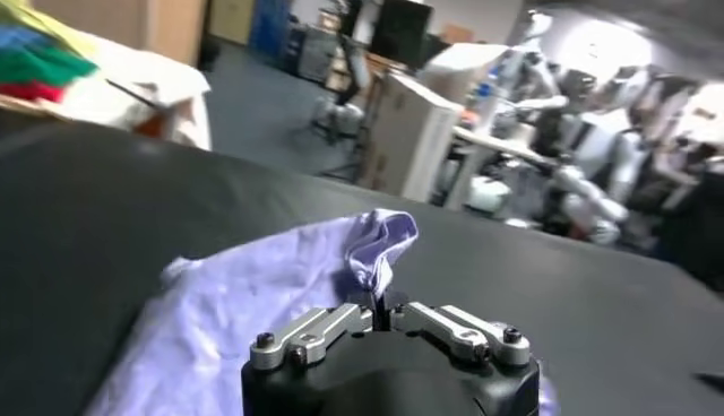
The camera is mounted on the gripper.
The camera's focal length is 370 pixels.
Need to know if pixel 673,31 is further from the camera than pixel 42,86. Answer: Yes.
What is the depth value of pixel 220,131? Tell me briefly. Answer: Estimated at 112.2 in.
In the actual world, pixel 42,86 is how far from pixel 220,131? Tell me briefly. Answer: Best guess: 96.5 in.
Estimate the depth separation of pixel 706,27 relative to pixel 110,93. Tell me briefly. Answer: About 168.2 in further away.
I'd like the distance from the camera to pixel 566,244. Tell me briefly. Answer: Looks like 27.8 in.
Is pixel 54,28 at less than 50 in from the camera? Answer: Yes.
